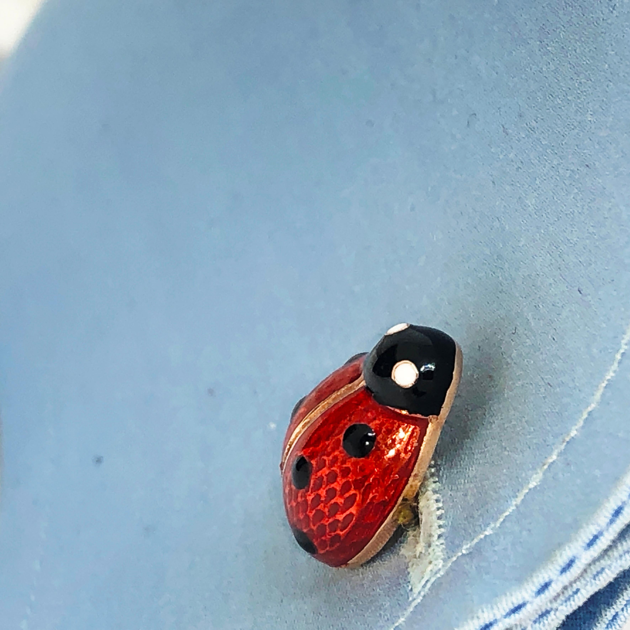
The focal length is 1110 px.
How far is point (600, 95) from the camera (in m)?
0.075
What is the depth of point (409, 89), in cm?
9.1
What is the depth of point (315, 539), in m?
0.076
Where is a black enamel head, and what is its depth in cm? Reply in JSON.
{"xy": [411, 369], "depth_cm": 7.1}
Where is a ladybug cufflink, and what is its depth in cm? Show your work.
Pixel: (367, 443)
Edge pixels: (308, 552), (428, 329)
Size in pixels = sqrt((428 - 308)**2 + (552 - 329)**2) = 253 px
True size ~ 1.7 cm
Depth = focal length * true size / size in pixels = 1110 * 1.7 / 253 = 7.5 cm
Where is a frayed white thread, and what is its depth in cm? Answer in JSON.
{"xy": [426, 535], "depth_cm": 7.4}
